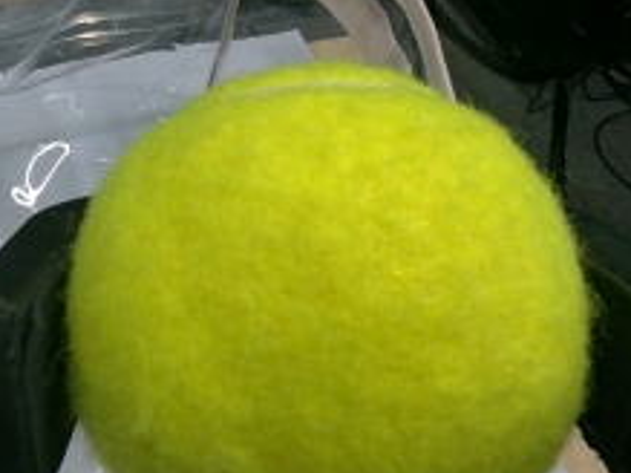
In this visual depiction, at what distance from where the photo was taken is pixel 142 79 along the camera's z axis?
1.465 ft

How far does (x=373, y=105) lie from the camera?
0.225 ft

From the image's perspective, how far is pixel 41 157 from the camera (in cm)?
40.0

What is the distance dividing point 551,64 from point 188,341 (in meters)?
1.718

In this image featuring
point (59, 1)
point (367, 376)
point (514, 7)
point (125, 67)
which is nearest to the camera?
point (367, 376)

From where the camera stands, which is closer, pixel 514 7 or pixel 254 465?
pixel 254 465

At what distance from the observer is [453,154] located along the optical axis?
0.067m

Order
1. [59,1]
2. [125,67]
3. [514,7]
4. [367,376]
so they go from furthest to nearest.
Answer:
1. [514,7]
2. [125,67]
3. [59,1]
4. [367,376]

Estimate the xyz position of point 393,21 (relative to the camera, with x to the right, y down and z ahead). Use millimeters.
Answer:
(35, -98, 284)

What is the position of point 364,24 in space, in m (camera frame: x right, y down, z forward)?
(0.023, -0.104, 0.304)

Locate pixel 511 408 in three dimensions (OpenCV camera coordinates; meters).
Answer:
(0.018, 0.016, 0.063)

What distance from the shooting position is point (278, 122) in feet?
0.215

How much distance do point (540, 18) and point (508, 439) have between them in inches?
66.79

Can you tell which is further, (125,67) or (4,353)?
(125,67)

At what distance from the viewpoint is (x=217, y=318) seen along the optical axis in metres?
0.060

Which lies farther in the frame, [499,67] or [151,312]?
[499,67]

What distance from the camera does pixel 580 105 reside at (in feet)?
5.409

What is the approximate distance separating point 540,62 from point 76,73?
1428mm

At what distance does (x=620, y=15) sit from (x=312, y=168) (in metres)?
1.887

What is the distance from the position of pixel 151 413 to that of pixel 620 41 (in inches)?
73.44

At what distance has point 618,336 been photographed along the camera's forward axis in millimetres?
79

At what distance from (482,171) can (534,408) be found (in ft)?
0.079

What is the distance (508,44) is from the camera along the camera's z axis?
5.449 feet
